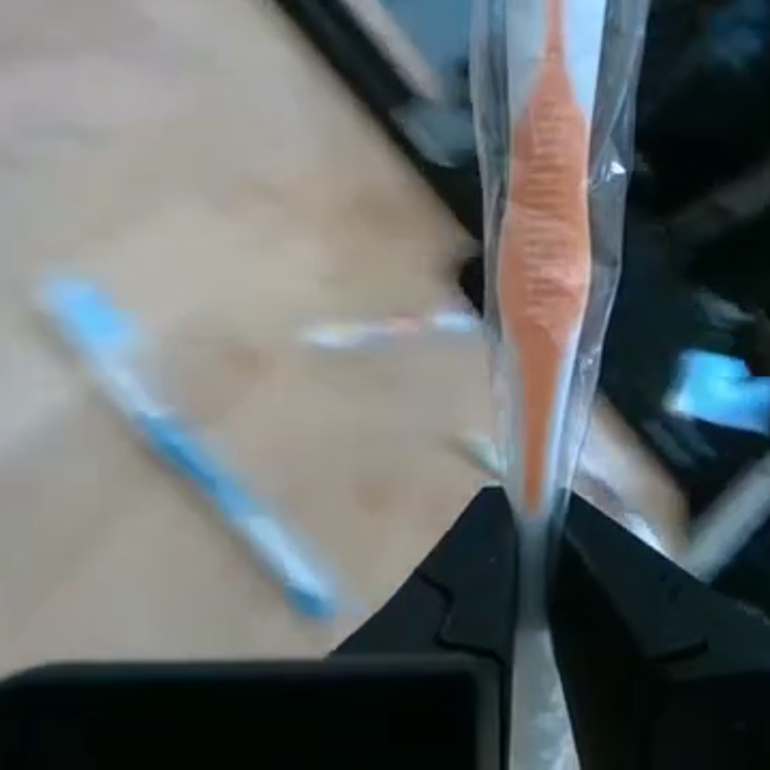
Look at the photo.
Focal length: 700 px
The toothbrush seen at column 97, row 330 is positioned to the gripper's left.
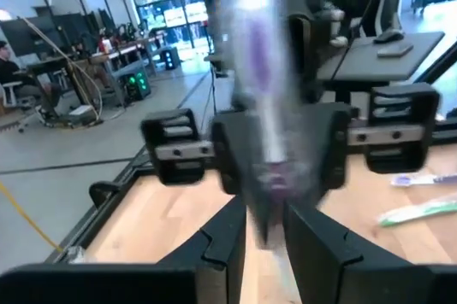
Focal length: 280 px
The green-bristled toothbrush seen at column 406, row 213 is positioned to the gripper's right.
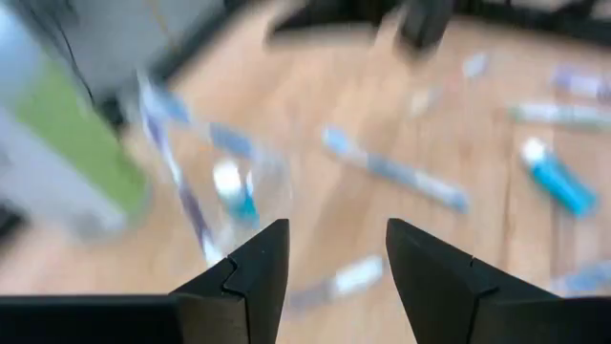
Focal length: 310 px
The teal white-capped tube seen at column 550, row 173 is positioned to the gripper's right.
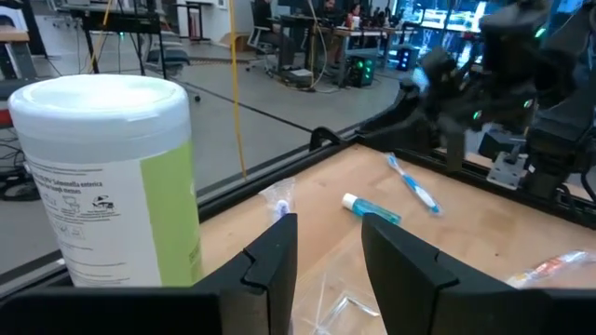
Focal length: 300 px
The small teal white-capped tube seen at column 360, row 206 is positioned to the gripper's right.
